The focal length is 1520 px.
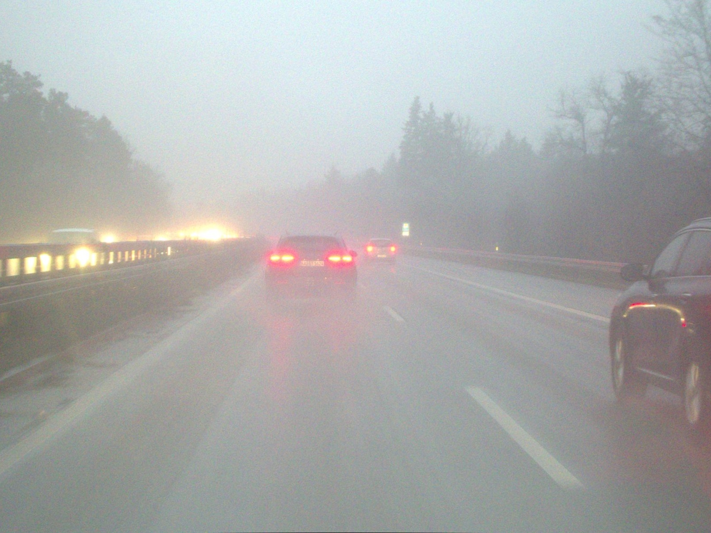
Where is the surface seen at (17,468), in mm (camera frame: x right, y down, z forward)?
(-2200, 1308, 9881)

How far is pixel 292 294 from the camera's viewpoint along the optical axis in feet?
96.5

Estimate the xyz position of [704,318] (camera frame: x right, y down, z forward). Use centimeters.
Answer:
(214, 32, 938)

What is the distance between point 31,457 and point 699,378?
179 inches

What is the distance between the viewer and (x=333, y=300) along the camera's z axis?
29538 millimetres

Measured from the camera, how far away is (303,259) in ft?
97.1

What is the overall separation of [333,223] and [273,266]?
4.82 feet

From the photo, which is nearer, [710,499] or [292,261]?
[710,499]

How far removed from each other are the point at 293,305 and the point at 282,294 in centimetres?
30

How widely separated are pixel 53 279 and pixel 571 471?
15067 millimetres

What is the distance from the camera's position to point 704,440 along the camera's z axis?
30.5 ft

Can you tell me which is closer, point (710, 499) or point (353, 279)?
point (710, 499)

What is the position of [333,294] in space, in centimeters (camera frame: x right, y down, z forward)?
(-43, 54, 2960)

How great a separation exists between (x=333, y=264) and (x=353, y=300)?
802mm

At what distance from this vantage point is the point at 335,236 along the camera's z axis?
97.2 feet

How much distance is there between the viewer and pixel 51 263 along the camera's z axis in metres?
23.7

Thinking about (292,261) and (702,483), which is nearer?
(702,483)

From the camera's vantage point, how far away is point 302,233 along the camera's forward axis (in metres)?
29.5

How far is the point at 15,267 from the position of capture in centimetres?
2103

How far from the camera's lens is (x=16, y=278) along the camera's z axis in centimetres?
2107

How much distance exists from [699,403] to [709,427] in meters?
0.27
